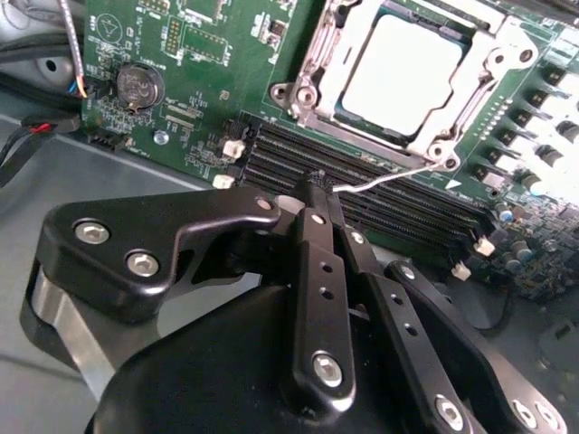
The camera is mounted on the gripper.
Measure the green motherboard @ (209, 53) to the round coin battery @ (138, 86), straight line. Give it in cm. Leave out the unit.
3.9
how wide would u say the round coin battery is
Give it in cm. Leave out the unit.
2.3
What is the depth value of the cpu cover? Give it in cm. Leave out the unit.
16.1
